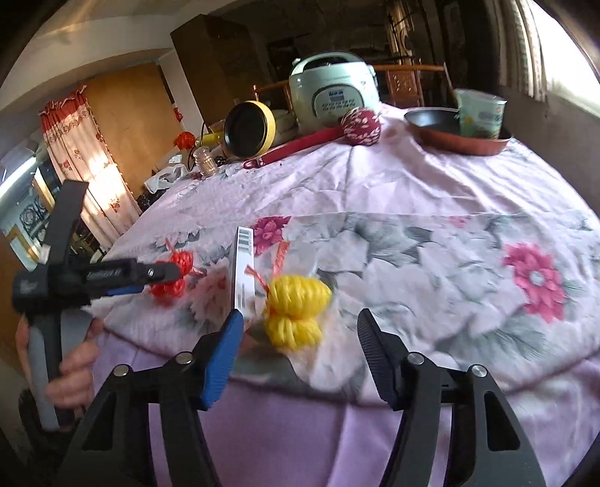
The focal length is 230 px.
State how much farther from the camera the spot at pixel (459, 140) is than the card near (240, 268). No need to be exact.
Approximately 126mm.
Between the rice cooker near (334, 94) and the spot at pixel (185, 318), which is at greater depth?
The rice cooker near (334, 94).
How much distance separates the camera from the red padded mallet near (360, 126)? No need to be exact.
Approximately 383mm.
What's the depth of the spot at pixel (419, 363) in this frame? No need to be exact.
Approximately 70mm.
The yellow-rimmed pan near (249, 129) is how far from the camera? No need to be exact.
Approximately 504mm.
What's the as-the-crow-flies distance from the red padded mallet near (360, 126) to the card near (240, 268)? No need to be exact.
Approximately 367mm.
